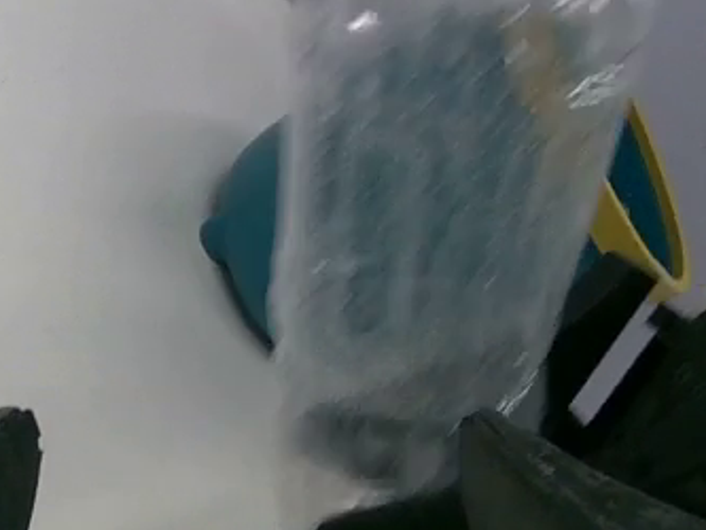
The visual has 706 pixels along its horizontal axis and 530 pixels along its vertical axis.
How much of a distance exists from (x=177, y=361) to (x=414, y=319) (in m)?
0.37

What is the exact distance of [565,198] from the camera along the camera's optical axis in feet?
0.56

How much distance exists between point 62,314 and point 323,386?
0.31 meters

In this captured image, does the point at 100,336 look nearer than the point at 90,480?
No

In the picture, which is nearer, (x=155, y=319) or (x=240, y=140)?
(x=155, y=319)

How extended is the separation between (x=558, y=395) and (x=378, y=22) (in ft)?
0.47

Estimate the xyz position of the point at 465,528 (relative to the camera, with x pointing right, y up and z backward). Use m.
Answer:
(0.027, -0.064, -0.200)

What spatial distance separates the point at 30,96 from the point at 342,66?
404 millimetres

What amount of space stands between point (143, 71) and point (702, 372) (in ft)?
1.65

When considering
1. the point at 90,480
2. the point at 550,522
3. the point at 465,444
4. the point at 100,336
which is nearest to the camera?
the point at 550,522

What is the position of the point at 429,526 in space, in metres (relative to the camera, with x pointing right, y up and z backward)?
(0.018, -0.064, -0.199)

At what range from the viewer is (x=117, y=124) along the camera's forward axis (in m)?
0.57

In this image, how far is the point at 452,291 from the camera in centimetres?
18.1

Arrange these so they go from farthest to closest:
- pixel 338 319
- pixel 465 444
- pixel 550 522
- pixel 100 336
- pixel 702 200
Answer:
pixel 702 200
pixel 100 336
pixel 338 319
pixel 465 444
pixel 550 522

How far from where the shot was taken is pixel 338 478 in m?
0.20

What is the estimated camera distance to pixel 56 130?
516mm

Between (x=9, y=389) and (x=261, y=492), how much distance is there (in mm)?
198

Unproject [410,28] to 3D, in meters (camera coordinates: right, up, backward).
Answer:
(0.010, 0.042, -0.154)

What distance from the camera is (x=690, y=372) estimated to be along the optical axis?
0.723 ft

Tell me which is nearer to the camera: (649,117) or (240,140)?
(240,140)

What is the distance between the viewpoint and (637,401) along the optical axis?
223 millimetres

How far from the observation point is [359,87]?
162 millimetres

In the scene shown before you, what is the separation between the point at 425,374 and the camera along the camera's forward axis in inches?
7.46
